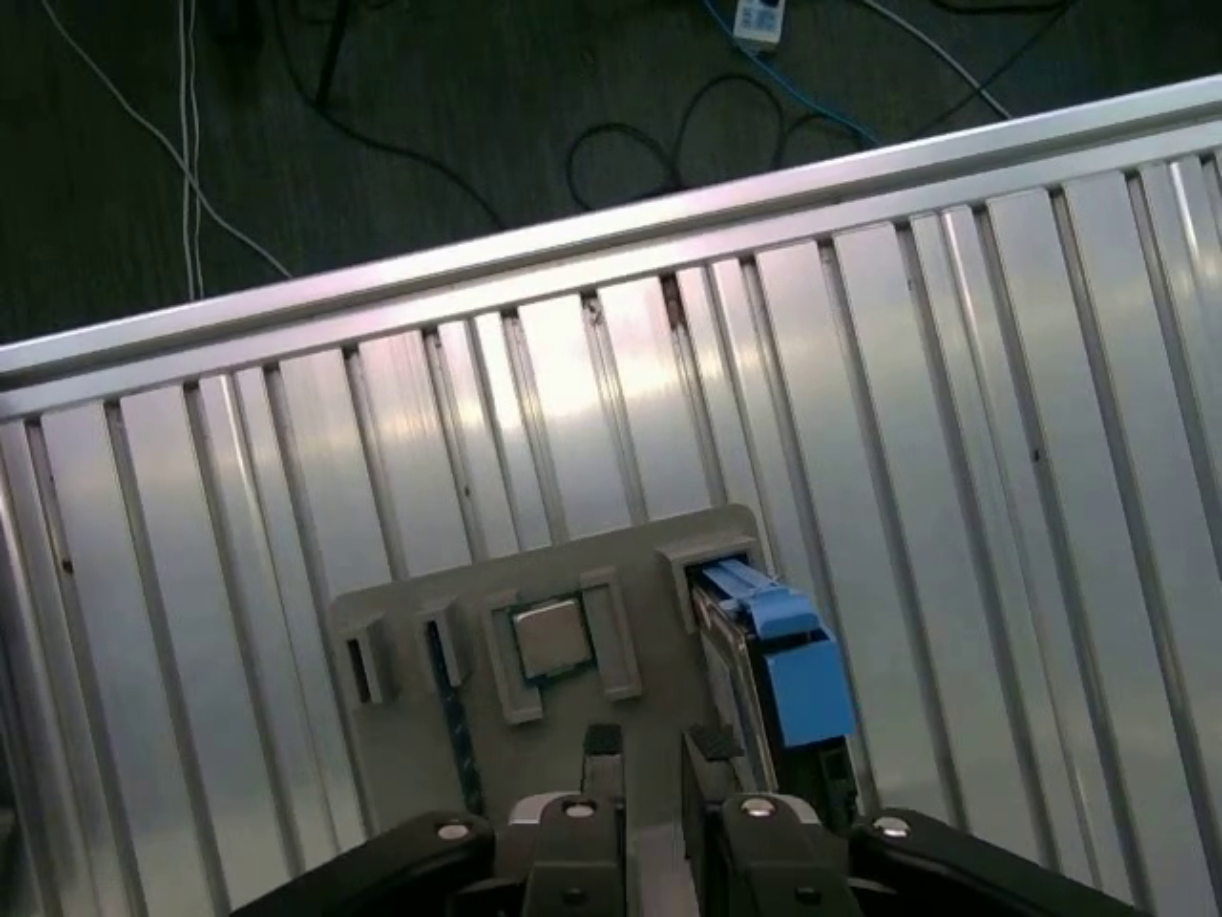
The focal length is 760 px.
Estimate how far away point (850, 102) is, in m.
1.23
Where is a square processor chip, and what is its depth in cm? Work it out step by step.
Pixel: (556, 637)
Opposite edges: (544, 604), (559, 675)
Size in pixels = sqrt((559 - 544)^2 + (675 - 604)^2) = 73 px
True size ≈ 3.4 cm
Depth = focal length * true size / size in pixels = 760 * 3.4 / 73 = 35.4 cm
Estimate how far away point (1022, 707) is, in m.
0.37
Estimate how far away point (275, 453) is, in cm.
37.0
